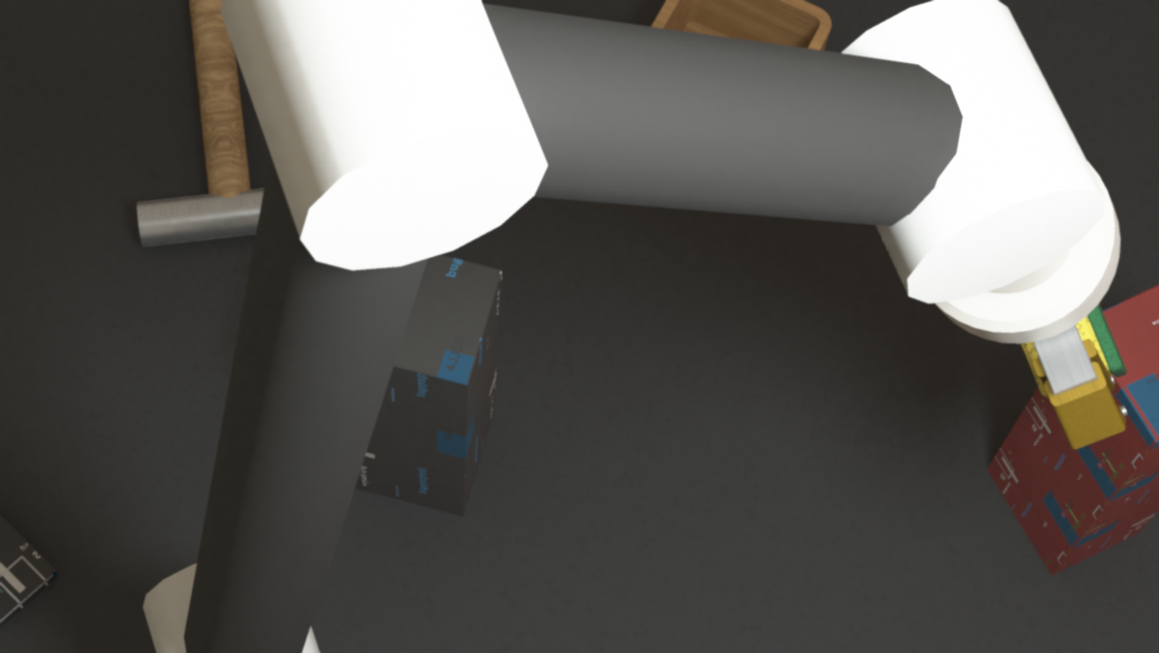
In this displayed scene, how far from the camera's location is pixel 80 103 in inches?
54.78

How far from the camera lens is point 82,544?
1.272 metres

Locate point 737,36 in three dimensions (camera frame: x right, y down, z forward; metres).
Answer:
(0.101, -0.186, 1.431)

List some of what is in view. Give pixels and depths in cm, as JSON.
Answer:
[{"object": "box", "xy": [1099, 475], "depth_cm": 118.4}]

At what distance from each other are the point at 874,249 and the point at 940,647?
25.4 centimetres

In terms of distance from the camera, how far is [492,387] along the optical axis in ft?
4.142

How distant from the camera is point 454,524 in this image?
50.79 inches

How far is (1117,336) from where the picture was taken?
3.714 ft

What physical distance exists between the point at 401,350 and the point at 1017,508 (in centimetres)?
40.1

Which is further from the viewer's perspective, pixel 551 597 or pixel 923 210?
pixel 551 597

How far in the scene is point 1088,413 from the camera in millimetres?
938

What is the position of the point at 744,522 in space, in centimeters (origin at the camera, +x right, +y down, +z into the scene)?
(9.6, 11.4, 130.1)

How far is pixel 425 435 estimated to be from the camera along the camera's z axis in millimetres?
1193

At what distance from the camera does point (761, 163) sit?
0.713 m

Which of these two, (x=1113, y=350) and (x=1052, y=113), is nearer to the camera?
(x=1052, y=113)

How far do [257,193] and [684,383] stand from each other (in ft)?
0.920

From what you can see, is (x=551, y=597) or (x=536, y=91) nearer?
(x=536, y=91)

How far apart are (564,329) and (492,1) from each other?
0.236 m
